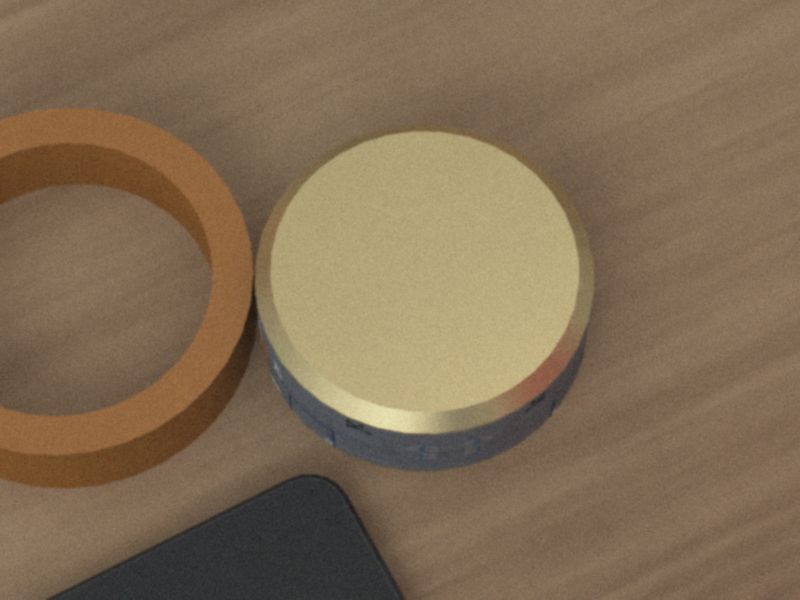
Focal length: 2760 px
Let me check the distance from the surface at (475, 106) to the can at (424, 297).
(a) 14cm
(b) 8cm
=> b
At what distance from the camera does the can at (424, 297) appear?
(a) 68cm
(b) 24cm
(c) 114cm
(d) 41cm
=> a
What is the distance between the camera and the surface at (389, 275)?
(a) 45cm
(b) 30cm
(c) 69cm
=> c
Checking: how far is the surface at (418, 465) from my camera right now?
(a) 69cm
(b) 17cm
(c) 8cm
(d) 34cm
=> a
In this photo, does the surface at (475, 106) lie less than 40cm from the point the shot was taken from?
(a) Yes
(b) No
=> b
Find the depth of the surface at (358, 577).
(a) 48cm
(b) 96cm
(c) 68cm
=> c
